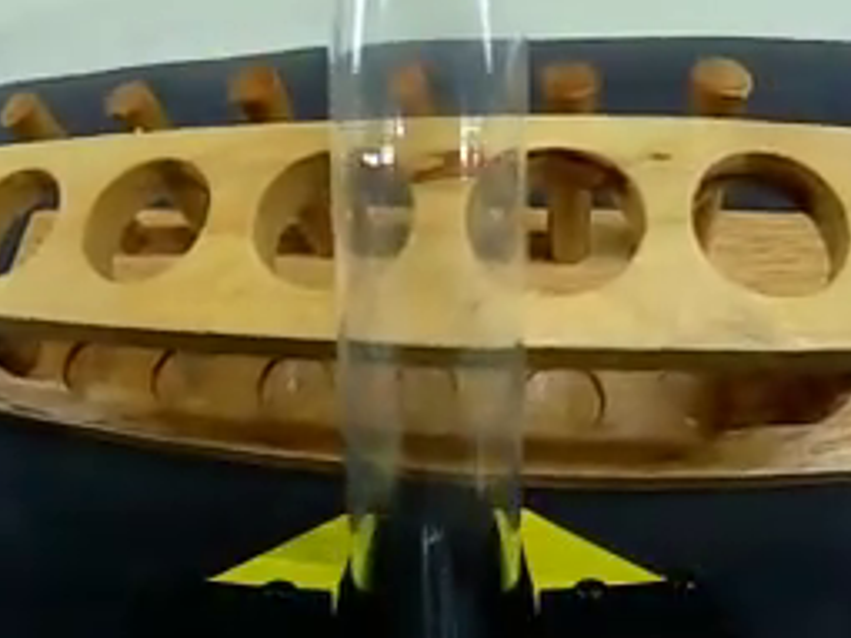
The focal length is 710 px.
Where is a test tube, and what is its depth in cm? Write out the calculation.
Pixel: (422, 162)
Opposite edges: (342, 392), (522, 392)
Span in the image = 522 - 342 = 180 px
Real span ≈ 2.1 cm
Depth = focal length * real span / span in the image = 710 * 2.1 / 180 = 8.3 cm
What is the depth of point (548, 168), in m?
0.099
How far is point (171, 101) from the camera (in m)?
0.225
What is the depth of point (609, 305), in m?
0.084
